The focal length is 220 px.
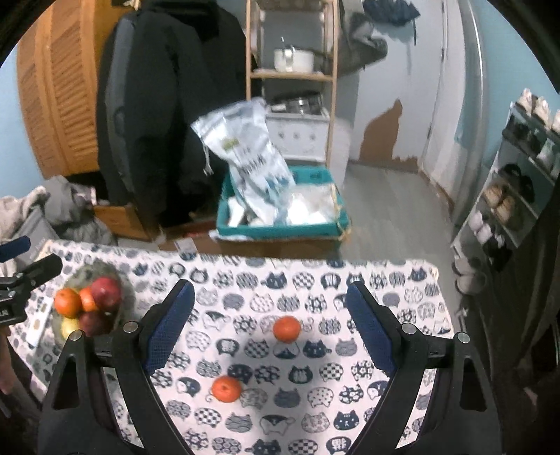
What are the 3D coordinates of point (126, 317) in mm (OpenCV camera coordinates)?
(-286, 180, 331)

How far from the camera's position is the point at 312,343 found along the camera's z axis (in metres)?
0.325

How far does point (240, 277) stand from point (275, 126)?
51.3cm

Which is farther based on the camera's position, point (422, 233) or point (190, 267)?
point (422, 233)

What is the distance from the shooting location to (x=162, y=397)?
228mm

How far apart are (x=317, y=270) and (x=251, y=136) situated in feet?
1.341

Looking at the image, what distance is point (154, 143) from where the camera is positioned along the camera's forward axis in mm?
505

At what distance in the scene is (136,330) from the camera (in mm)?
66

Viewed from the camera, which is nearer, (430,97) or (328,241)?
(328,241)

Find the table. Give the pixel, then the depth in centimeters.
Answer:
(403, 279), 38.0 centimeters

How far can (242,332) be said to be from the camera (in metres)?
0.339

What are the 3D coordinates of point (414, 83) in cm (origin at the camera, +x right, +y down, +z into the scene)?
(103.4, -102.6, 103.8)

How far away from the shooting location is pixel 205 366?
0.946 ft

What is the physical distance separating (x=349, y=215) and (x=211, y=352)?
1037 millimetres

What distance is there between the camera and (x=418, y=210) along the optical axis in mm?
1172

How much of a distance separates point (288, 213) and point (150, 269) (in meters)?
0.374

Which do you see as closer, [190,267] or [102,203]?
[190,267]

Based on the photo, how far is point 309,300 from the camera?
377mm

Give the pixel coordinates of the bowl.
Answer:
(117,320)
